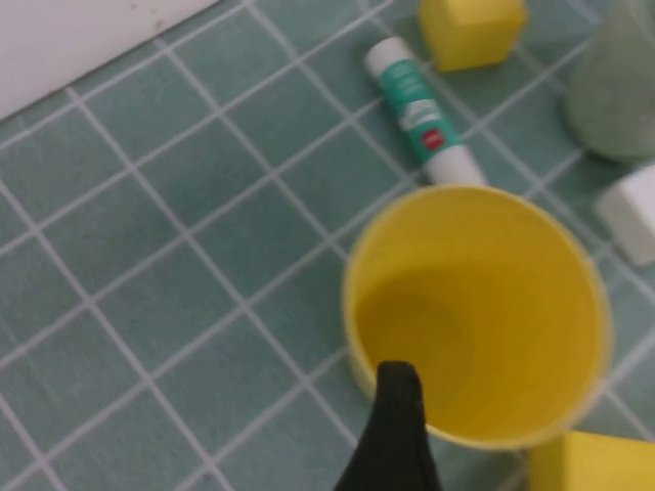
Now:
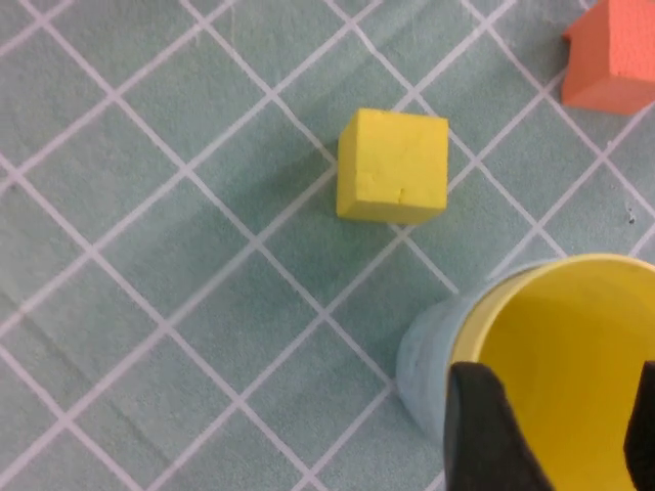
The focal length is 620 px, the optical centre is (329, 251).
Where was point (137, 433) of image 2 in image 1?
out of view
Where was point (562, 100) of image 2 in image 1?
out of view
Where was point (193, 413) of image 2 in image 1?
out of view
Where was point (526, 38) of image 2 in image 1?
out of view
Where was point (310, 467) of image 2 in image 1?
out of view
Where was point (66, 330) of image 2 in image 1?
out of view
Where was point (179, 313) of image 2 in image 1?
out of view
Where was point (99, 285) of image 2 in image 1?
out of view
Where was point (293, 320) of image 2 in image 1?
out of view
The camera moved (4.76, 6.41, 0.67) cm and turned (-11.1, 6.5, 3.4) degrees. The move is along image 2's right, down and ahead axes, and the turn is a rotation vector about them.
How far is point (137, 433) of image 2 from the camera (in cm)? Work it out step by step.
Same point in image 1: out of view, so can't triangulate
Estimated depth ≈ 24.5 cm
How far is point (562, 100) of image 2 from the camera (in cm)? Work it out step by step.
Same point in image 1: out of view, so can't triangulate
Estimated depth ≈ 29.6 cm
